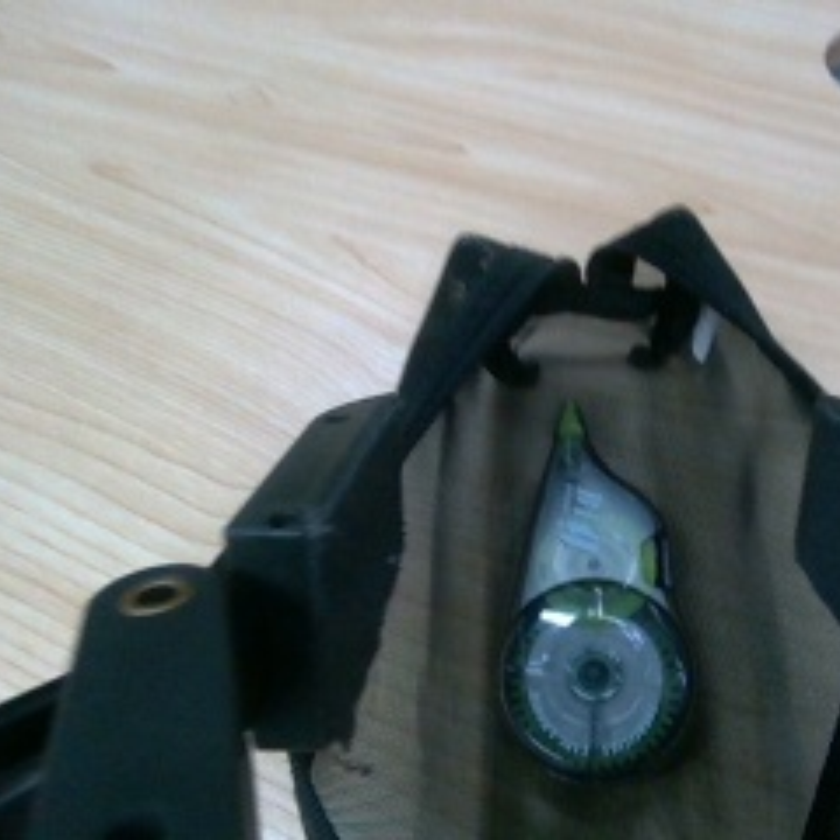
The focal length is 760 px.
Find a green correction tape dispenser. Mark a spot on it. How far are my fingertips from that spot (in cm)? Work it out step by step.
Where the fingertips would meet: at (587, 463), depth ≈ 11.2 cm
Green correction tape dispenser: at (596, 680), depth ≈ 18.0 cm
Forward = object depth - fingertip depth = 18.0 - 11.2 = 6.8 cm
Right of the fingertips ≈ 0.8 cm
Down from the fingertips ≈ 5.5 cm
Total distance = sqrt(forward^2 + right^2 + down^2) = sqrt(6.8^2 + 0.8^2 + 5.5^2) = 8.8 cm
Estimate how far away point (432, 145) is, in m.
0.300
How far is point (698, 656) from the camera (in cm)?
19.6
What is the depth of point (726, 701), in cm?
19.0
